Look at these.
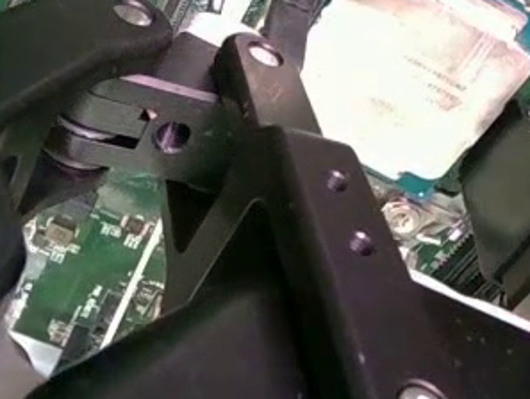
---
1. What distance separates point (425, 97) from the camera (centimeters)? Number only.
14.3
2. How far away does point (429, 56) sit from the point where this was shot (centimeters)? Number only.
13.7
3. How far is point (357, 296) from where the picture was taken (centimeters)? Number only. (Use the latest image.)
7.1
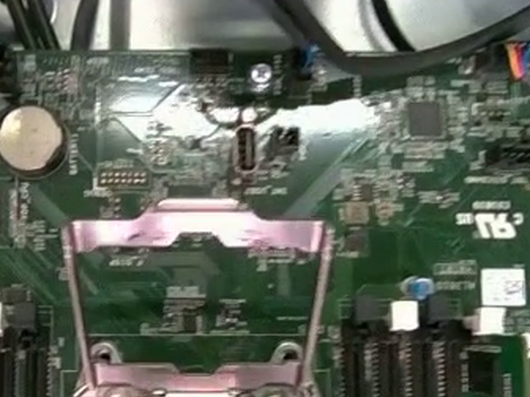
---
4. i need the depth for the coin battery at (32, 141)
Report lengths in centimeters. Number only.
18.4
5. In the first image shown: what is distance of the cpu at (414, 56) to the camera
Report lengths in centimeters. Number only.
13.7
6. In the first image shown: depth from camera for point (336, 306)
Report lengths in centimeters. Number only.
6.9
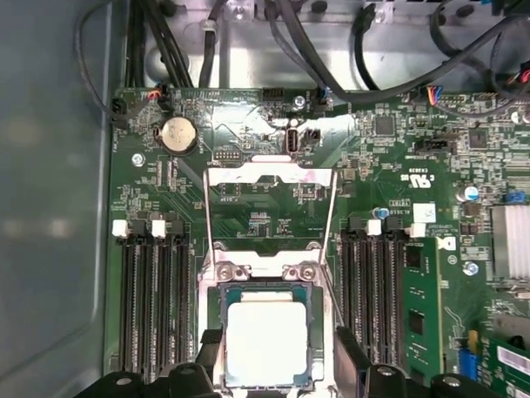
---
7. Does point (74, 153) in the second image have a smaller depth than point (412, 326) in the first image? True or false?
false
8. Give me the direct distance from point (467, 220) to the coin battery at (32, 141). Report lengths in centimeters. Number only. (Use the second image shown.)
13.5
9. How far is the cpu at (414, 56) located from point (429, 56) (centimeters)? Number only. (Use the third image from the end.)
0.3
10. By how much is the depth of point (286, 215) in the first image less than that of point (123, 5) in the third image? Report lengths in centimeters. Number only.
13.6
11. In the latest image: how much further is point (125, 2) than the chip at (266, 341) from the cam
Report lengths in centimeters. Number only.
3.3
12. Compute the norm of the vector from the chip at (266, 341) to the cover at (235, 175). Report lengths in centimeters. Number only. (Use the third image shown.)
9.2
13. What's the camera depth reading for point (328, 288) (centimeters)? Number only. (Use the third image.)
19.6
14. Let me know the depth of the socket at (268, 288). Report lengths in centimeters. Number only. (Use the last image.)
19.1
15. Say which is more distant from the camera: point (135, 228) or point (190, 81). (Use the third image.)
point (190, 81)
